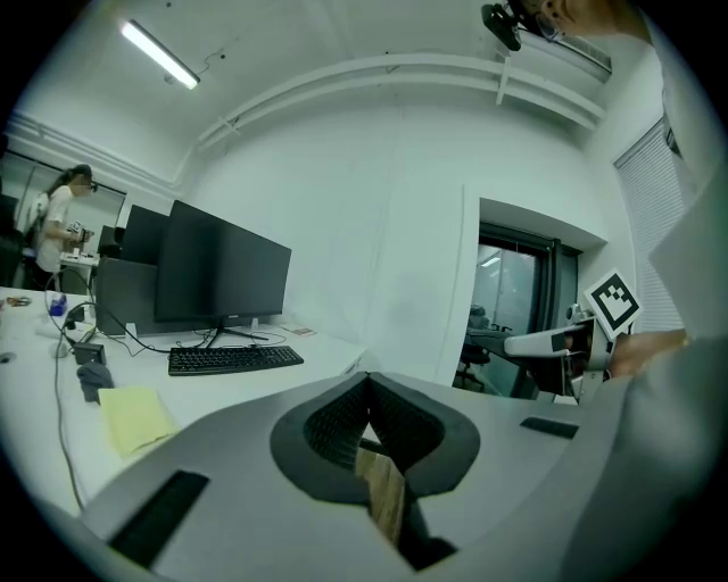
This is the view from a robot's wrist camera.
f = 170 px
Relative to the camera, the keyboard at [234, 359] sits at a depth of 43.6 cm.
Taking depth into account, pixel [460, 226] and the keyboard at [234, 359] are 121.7 cm apart.
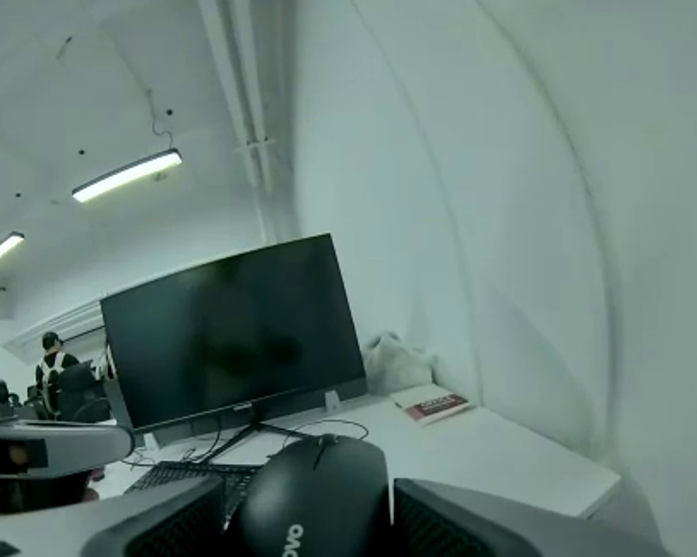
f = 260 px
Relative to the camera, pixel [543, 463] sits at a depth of 27.0 cm.
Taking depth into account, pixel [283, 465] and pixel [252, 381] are 49.6 cm apart.
